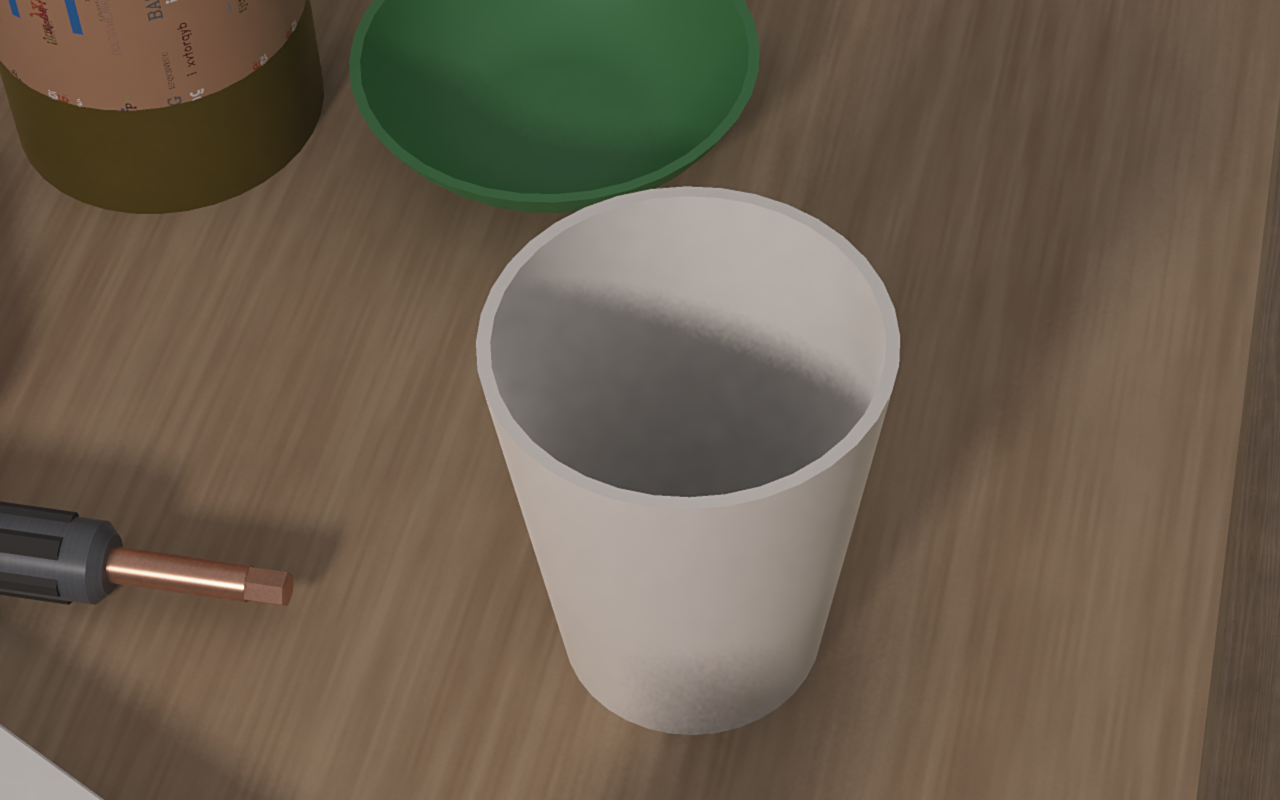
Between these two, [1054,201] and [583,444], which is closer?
[583,444]

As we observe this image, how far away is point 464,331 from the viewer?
68.7 centimetres

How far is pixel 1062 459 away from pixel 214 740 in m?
0.222

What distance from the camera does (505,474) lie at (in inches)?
25.82

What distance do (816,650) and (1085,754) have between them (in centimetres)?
6.7

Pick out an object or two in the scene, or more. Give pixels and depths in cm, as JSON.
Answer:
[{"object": "bowl", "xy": [552, 92], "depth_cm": 73.8}]

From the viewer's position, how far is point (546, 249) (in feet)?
1.847

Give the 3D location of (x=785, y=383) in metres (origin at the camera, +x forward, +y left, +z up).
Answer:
(0.597, -0.034, 0.004)

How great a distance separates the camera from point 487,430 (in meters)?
0.665

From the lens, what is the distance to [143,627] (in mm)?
629

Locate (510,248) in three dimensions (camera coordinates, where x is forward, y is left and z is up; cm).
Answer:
(70.5, 3.5, 4.1)

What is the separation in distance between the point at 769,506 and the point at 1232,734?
3.999 feet

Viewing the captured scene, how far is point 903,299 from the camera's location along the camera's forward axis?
69.0cm

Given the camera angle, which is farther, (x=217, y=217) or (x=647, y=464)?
(x=217, y=217)

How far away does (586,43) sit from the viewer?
75.0cm

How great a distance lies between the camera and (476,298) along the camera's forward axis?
69.4 centimetres

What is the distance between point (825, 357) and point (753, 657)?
6.9 centimetres

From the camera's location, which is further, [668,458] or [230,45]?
[230,45]
